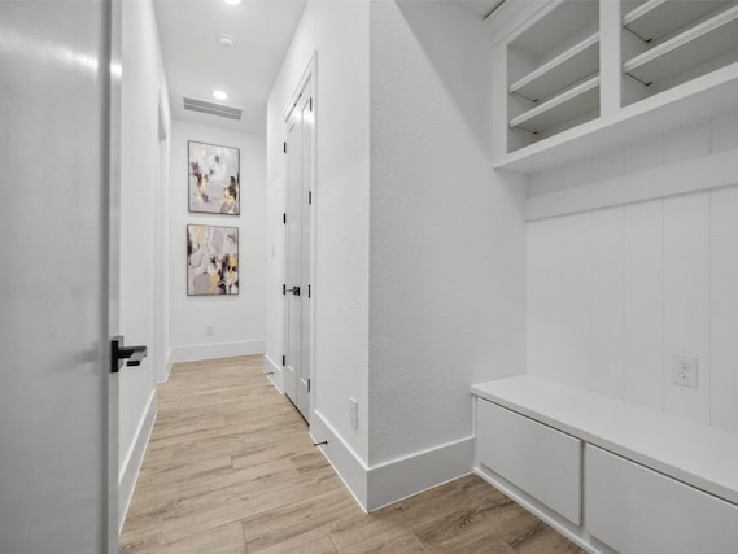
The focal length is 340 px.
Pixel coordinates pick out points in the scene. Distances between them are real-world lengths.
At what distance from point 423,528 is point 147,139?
104 inches

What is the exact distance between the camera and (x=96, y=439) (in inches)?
26.7

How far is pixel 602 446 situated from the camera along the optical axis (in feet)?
4.14

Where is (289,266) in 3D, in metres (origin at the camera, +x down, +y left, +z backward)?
(-0.09, 0.67, -2.95)

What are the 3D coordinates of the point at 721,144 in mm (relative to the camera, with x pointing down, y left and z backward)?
(-528, -1410, -1329)

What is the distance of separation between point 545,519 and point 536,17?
93.8 inches

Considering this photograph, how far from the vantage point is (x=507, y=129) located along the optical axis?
190 centimetres

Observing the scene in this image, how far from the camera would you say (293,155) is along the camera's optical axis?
284cm

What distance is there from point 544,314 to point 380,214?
3.92 ft

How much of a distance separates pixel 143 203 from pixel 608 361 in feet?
8.88

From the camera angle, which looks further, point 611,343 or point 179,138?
point 179,138

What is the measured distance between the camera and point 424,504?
1570mm

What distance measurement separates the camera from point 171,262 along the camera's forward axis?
427 cm

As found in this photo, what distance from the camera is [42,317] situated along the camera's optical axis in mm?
492

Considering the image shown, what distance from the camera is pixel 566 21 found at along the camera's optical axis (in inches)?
68.5

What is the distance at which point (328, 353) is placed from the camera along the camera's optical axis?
2005mm

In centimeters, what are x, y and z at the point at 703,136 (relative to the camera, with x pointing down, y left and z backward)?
(-58, -138, -138)

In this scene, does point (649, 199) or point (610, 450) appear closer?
point (610, 450)

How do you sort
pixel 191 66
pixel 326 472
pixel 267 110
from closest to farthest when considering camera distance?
1. pixel 326 472
2. pixel 191 66
3. pixel 267 110

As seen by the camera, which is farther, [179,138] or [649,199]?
[179,138]

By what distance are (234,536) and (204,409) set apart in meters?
1.53

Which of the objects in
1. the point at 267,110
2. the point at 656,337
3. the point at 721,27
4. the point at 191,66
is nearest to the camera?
the point at 721,27

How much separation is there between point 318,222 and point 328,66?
2.97 ft
